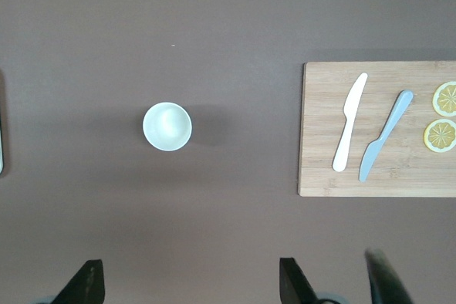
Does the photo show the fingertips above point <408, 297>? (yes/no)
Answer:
Yes.
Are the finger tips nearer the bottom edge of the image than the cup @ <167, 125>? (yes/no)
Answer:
Yes.
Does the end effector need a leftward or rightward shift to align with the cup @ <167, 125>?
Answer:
Left.
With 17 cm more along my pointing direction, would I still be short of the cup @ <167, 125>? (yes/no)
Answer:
Yes.
